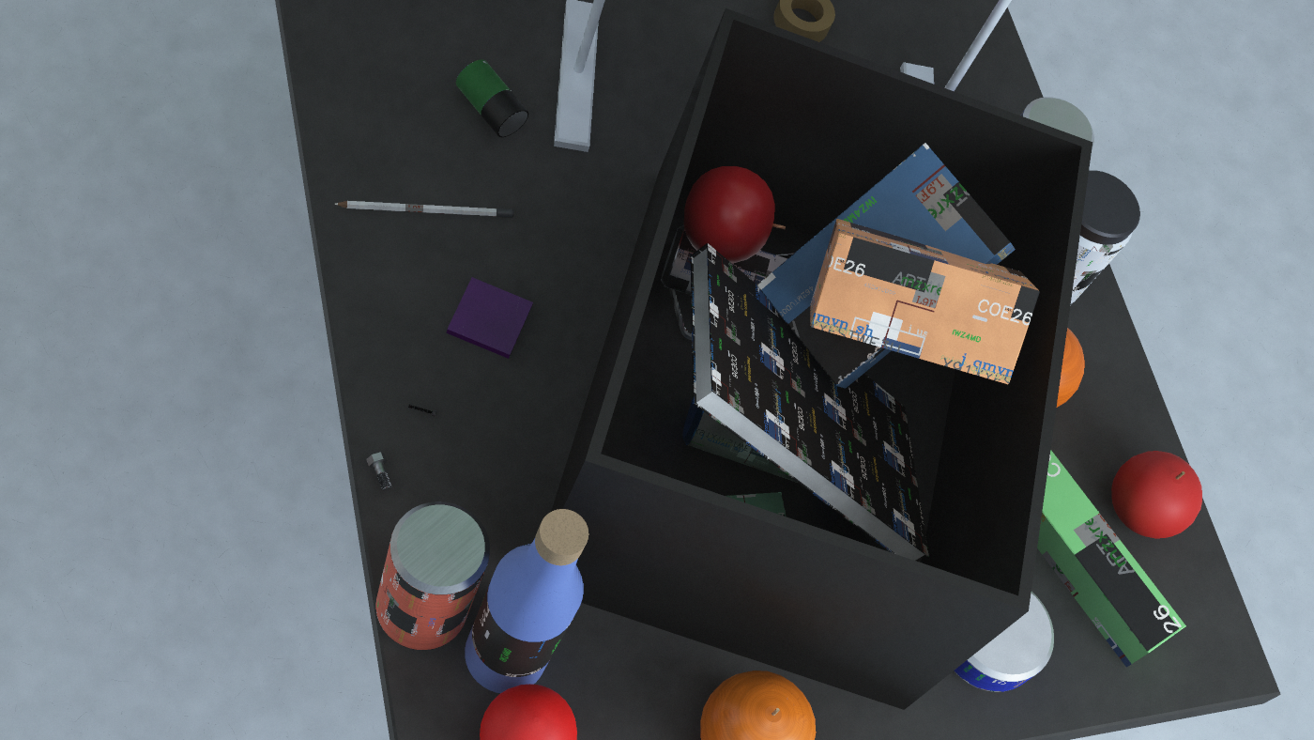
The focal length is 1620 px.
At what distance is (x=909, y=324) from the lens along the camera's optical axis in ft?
3.598

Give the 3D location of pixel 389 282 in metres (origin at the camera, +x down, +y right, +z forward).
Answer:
(-0.070, -0.213, 1.292)

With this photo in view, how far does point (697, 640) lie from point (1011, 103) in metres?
0.644

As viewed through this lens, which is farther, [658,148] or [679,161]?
[658,148]

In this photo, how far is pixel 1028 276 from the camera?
1.258 m

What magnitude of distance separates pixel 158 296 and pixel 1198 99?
5.337ft

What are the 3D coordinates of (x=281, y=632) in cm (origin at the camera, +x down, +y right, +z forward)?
(29.7, -42.6, 183.1)

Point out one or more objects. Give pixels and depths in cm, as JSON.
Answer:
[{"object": "bottle", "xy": [528, 605], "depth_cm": 102.3}]

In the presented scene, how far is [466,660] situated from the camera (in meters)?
1.159

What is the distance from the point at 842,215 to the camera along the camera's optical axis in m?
1.195

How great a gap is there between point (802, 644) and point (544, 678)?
0.617 ft

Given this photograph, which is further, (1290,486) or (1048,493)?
(1290,486)

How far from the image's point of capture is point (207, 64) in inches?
85.41

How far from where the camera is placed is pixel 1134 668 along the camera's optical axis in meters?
1.285

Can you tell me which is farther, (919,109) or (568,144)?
(568,144)

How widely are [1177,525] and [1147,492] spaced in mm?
37

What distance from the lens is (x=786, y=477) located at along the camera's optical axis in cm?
126.2

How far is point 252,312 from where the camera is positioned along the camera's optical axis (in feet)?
6.600
